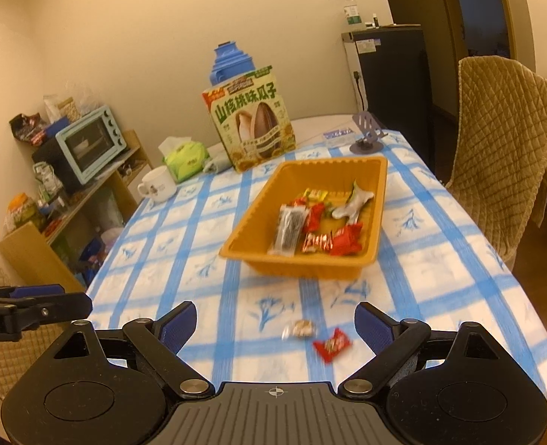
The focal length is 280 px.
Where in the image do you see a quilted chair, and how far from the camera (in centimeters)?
(500, 148), 61.9 centimeters

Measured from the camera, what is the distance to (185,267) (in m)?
0.496

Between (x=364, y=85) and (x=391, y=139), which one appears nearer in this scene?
(x=391, y=139)

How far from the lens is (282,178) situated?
0.545 metres

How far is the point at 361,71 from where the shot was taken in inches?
36.63

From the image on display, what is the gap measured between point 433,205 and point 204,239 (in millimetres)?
439

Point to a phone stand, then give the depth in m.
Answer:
(368, 133), 0.622 m

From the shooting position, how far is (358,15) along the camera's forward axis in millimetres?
959

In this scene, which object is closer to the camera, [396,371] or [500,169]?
[396,371]

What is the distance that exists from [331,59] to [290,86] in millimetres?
251

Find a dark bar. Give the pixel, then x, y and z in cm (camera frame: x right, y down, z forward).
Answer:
[290, 228], at (2.6, 0.9, 43.8)

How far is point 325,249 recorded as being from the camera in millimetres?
418

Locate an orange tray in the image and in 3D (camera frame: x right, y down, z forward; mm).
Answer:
(253, 215), at (-32, -11, 456)

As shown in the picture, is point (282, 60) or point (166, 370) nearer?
point (166, 370)

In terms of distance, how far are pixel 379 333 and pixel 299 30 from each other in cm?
138.4

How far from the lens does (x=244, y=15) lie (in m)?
1.059

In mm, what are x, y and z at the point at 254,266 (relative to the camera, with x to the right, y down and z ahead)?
(-28, 65, 407)

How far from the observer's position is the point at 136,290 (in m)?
0.485

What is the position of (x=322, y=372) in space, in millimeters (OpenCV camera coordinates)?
(54, 165, 274)

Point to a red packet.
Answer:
(331,344)

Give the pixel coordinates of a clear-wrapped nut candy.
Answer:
(301, 328)

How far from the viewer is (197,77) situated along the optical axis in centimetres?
125.6

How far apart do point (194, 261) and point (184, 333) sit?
0.408 metres
